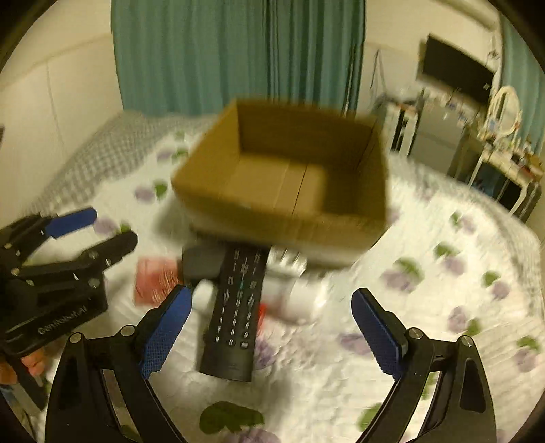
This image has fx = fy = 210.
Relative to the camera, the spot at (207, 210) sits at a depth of 8.0 in.
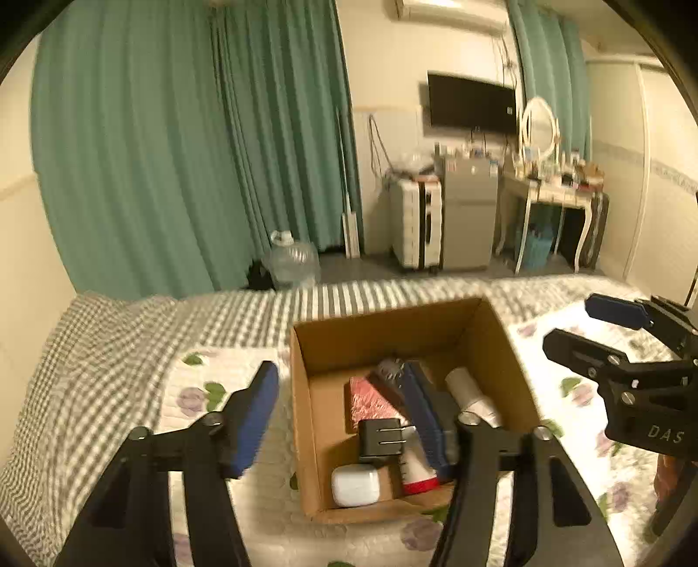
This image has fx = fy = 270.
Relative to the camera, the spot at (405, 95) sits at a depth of 57.3 in.
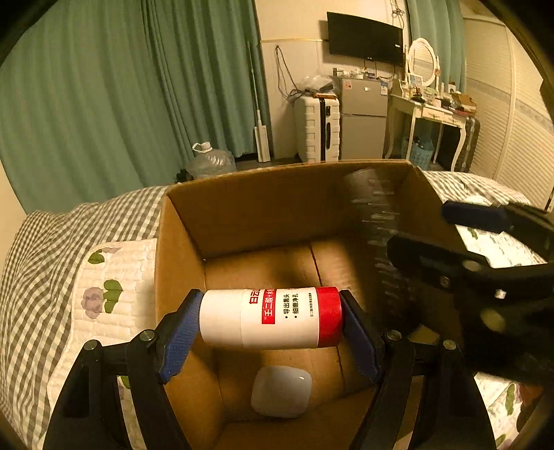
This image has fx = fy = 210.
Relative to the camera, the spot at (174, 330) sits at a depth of 3.0 in.
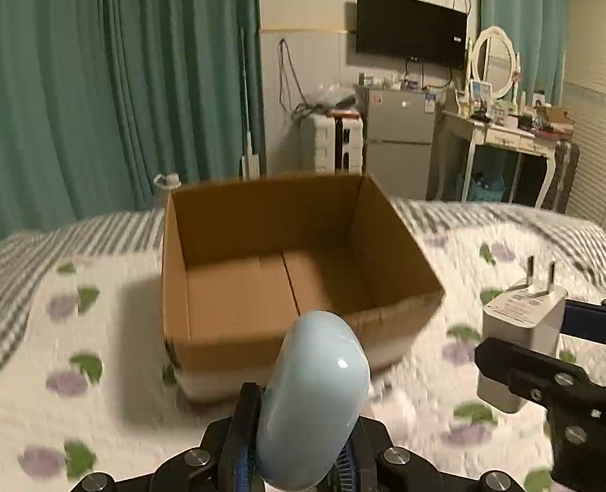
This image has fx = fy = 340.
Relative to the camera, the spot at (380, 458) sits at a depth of 2.7 in.
